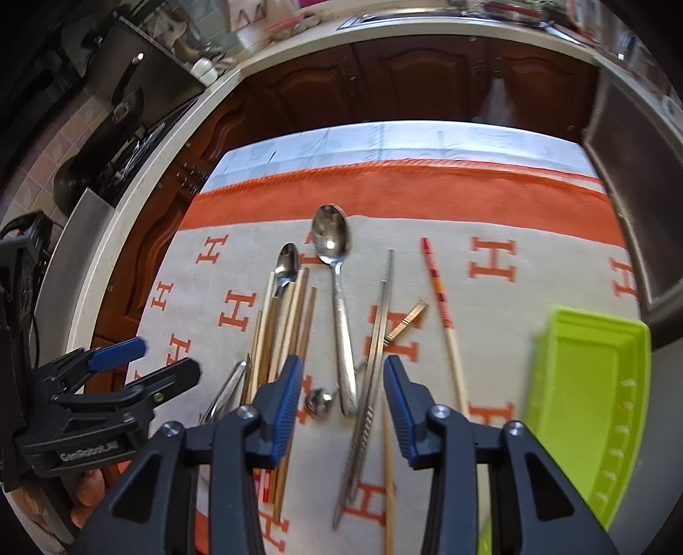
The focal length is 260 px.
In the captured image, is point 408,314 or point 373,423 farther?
point 408,314

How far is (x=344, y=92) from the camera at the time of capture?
615 millimetres

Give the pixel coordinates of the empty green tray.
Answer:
(598, 427)

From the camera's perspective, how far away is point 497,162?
0.830ft

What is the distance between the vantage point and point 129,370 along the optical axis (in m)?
0.308

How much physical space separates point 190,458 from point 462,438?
3.44 inches

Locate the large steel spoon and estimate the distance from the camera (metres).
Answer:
(331, 233), 0.255 metres

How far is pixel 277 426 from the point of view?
0.249ft

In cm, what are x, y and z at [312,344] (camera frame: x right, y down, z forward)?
(-2.7, 4.6, 23.5)

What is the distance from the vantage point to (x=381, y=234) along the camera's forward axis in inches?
10.12

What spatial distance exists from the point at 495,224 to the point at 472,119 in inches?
25.98

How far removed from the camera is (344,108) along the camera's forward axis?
2.201 ft

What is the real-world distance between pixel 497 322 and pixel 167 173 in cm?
64.0

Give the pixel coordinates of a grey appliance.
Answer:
(632, 171)

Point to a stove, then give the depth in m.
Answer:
(146, 151), 0.458 m

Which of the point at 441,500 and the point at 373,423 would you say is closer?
the point at 441,500

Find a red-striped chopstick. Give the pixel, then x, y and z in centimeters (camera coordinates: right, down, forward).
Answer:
(438, 284), at (8.4, -0.9, 21.8)

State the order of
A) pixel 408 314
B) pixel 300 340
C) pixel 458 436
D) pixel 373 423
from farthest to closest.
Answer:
pixel 300 340 > pixel 408 314 > pixel 373 423 > pixel 458 436

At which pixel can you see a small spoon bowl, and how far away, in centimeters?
(318, 404), 21.0 centimeters

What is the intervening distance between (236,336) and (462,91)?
827 mm

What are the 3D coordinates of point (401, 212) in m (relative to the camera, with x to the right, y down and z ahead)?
(0.062, -0.086, 0.260)

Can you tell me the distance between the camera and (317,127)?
75.6 cm

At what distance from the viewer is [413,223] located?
0.825 ft
